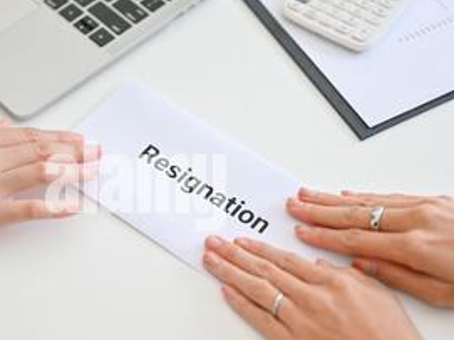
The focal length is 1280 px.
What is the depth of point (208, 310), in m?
0.905
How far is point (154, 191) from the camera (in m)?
0.952
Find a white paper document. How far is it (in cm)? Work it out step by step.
Position in the image: (185, 178)
Opposite edges: (82, 123), (312, 252)
Size in pixels = √((312 − 82)² + (252 − 123)²) = 264 px
Real size ≈ 19.7 cm
Depth = focal length × real size / size in pixels = 1280 × 19.7 / 264 = 95.5 cm
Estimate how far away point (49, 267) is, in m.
0.922
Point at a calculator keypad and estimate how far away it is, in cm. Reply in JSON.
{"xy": [344, 5], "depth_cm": 102.0}
